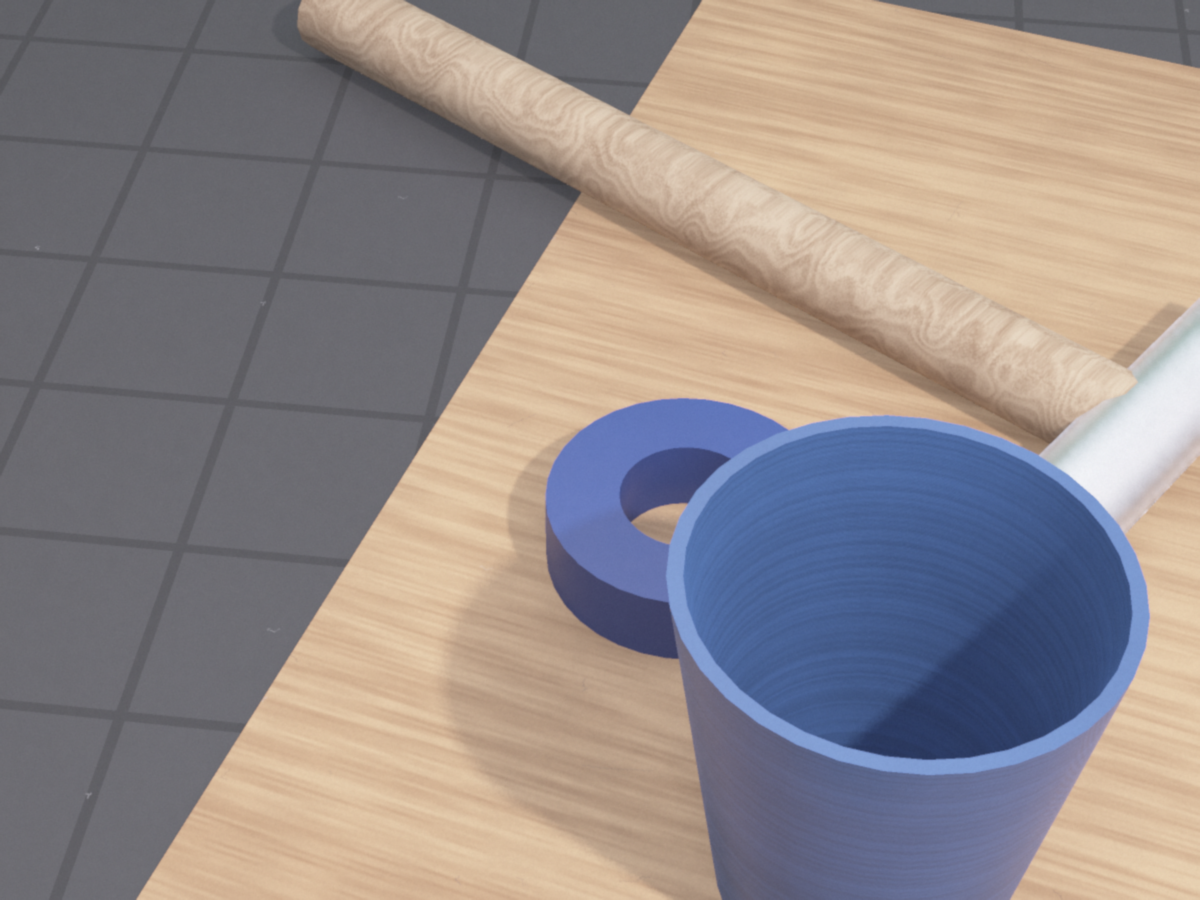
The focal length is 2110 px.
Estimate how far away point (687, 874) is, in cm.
43.4
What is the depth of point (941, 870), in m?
0.372
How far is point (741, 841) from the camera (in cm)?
39.0
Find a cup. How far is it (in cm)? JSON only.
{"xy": [895, 653], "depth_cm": 43.4}
